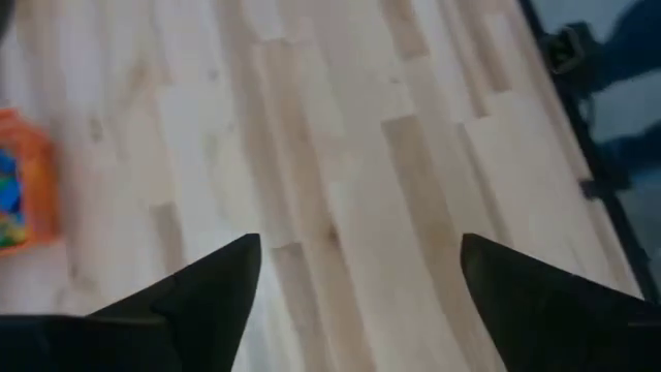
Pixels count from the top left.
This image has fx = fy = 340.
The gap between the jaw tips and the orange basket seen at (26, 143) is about 42.4 cm.
